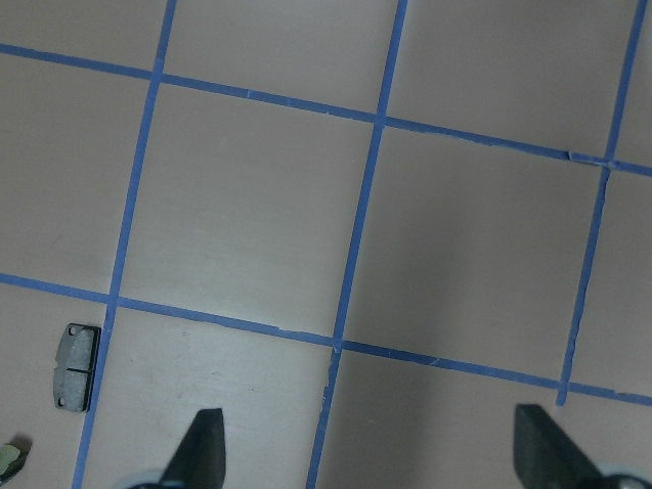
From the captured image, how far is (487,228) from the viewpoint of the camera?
49.8cm

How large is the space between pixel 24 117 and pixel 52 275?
0.170 metres

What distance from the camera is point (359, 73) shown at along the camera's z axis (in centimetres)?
50.0

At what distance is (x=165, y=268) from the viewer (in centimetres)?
49.9

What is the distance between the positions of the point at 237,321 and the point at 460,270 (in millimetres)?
239

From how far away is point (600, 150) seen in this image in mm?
498

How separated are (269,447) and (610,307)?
1.271 feet

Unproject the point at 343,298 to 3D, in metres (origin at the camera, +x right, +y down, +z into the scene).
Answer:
(0.018, 0.056, 0.498)

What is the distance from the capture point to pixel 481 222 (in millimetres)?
498

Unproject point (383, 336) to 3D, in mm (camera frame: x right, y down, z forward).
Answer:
(60, 96, 497)

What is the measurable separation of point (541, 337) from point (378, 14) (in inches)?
14.99

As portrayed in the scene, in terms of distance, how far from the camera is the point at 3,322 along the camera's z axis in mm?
499

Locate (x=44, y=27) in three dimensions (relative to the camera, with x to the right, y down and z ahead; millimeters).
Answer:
(-297, -230, 501)

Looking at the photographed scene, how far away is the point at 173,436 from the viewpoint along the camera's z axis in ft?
1.631

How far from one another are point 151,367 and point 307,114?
312 millimetres

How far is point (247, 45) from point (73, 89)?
0.189m

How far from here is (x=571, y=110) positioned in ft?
1.636

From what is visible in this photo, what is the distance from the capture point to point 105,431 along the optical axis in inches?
19.57
